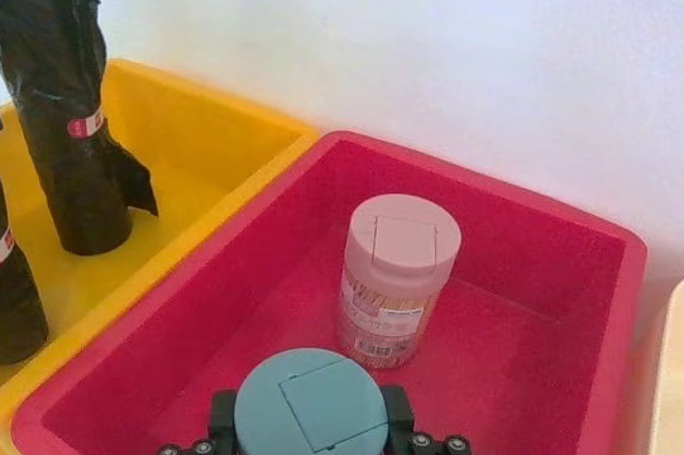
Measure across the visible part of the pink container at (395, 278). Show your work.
Physical span ≈ 4.6 cm
Edge pixels: (343, 262), (438, 297)
Span in pixels = √((438 - 343)² + (297 - 262)²) = 101 px
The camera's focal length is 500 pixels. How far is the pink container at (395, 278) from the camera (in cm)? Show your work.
Depth = focal length · physical span / span in pixels = 500 · 4.6 / 101 = 22.8 cm
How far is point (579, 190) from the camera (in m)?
0.26
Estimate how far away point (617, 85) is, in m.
0.23
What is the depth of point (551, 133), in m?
0.25
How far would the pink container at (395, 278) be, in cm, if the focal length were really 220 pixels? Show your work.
Depth = focal length · physical span / span in pixels = 220 · 4.6 / 101 = 10.0 cm
